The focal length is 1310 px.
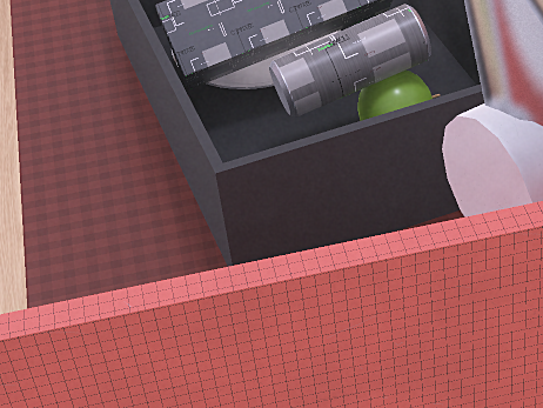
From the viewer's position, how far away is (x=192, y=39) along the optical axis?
3.853 ft

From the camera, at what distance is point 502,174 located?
2.730 feet

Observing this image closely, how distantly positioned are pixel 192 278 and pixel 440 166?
386 mm

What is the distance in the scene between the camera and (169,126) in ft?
3.885

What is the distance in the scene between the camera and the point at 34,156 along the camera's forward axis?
1236mm

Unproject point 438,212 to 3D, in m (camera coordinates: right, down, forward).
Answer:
(0.142, 0.007, 1.109)

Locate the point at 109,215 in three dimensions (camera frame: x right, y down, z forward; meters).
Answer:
(-0.142, 0.010, 1.162)

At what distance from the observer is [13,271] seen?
8.259 ft

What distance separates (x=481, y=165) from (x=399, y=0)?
539mm

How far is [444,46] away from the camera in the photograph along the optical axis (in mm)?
1290

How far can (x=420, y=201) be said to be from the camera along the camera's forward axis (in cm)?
109.4

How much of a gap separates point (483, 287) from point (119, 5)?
624 mm

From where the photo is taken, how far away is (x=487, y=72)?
2.729ft

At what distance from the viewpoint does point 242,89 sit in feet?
4.177

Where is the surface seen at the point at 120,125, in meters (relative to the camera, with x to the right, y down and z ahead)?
(-0.144, -0.075, 1.258)
